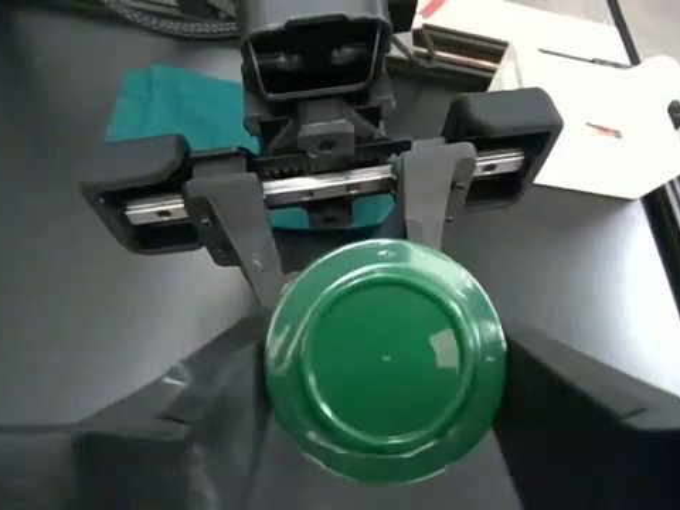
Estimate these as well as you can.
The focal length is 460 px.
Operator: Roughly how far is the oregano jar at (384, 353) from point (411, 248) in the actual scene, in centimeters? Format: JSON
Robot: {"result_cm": 2.1}
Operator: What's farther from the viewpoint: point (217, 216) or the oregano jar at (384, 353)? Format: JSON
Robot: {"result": "point (217, 216)"}
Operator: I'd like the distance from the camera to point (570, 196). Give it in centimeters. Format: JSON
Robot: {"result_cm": 48.0}
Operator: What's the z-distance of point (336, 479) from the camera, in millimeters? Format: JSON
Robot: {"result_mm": 309}
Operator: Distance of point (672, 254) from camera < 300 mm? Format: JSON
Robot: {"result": false}
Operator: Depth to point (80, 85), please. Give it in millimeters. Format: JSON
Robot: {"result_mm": 421}
